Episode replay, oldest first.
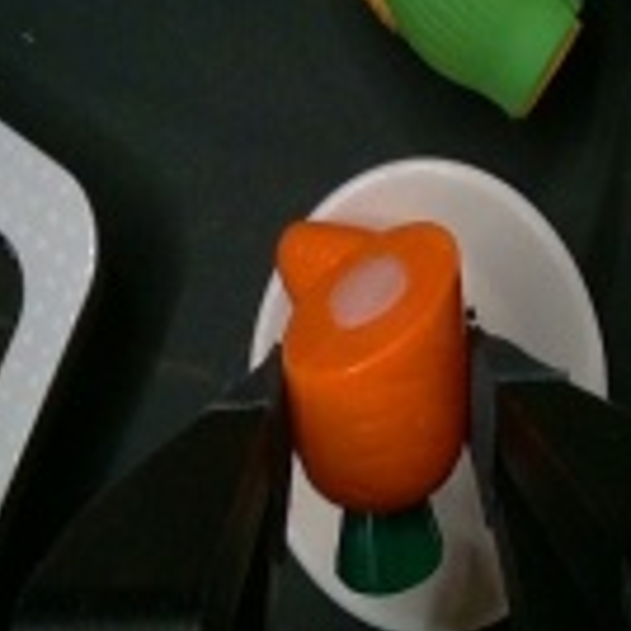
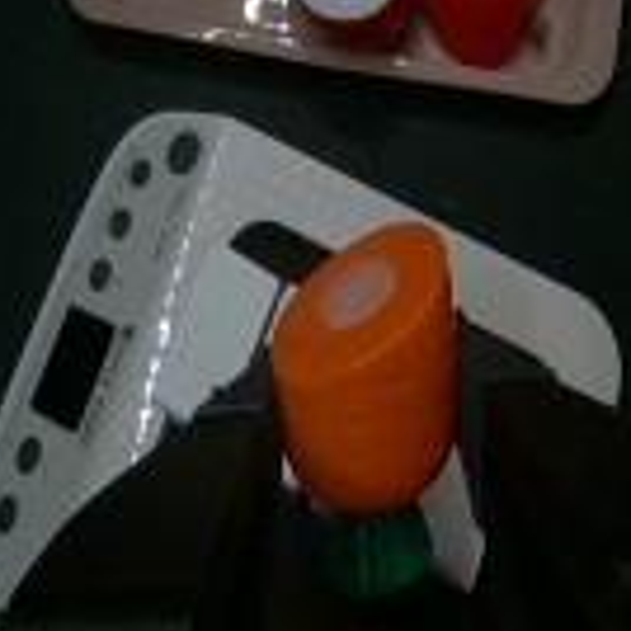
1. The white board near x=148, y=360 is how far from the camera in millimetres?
The camera is 225 millimeters from the white board near x=148, y=360.
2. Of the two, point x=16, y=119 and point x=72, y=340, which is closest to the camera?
It looks like point x=72, y=340 is nearer.
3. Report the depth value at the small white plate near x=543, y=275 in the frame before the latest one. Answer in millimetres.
About 212 millimeters from the camera.
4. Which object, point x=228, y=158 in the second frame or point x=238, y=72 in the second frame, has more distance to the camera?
It's point x=238, y=72 in the second frame.
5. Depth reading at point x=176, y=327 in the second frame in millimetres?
Its depth is about 226 millimeters.
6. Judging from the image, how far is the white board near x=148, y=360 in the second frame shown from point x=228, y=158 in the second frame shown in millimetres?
I'd say 54 millimeters.
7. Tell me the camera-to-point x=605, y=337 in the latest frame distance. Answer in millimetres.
It's about 222 millimeters away.
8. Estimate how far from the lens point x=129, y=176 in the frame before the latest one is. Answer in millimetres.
Somewhere near 239 millimeters.
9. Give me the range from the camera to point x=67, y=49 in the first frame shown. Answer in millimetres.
Close to 244 millimeters.
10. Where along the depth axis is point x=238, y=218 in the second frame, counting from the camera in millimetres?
It's roughly 232 millimeters from the lens.
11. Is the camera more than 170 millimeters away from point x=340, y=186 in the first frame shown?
yes
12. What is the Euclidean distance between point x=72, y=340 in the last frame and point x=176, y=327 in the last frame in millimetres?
I get 34 millimeters.
